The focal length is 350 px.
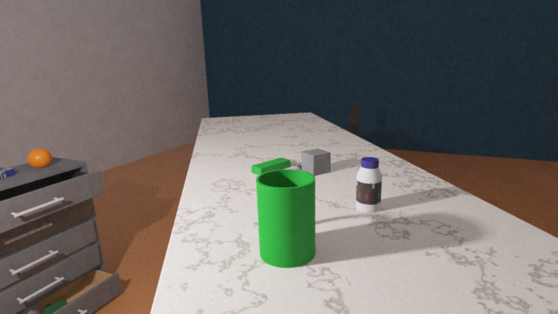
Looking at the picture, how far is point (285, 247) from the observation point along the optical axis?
1.457 feet

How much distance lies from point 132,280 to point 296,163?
1.206 m

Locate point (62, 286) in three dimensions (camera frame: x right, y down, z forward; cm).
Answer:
(-88.4, 53.1, 143.3)

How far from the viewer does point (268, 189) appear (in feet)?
1.414

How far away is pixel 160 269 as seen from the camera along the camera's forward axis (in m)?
1.756

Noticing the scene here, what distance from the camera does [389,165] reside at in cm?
87.5

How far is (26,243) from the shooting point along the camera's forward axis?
1.280m

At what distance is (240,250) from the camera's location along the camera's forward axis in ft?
1.631

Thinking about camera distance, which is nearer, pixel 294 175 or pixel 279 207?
pixel 279 207

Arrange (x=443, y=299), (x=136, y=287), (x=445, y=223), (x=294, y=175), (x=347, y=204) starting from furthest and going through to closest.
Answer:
(x=136, y=287)
(x=347, y=204)
(x=445, y=223)
(x=294, y=175)
(x=443, y=299)

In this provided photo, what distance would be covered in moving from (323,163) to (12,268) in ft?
3.923

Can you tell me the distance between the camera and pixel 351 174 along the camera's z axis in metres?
0.813

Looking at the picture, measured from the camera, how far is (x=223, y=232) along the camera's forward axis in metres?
0.554

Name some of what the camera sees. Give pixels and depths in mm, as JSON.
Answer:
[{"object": "mug", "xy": [286, 217], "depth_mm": 433}, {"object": "block", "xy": [271, 166], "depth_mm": 840}, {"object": "bottle", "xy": [368, 185], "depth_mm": 595}]

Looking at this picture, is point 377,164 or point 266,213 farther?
point 377,164

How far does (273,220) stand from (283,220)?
0.046ft

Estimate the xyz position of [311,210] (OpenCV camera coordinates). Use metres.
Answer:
(0.042, 0.068, 0.449)

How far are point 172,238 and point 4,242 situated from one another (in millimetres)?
1020
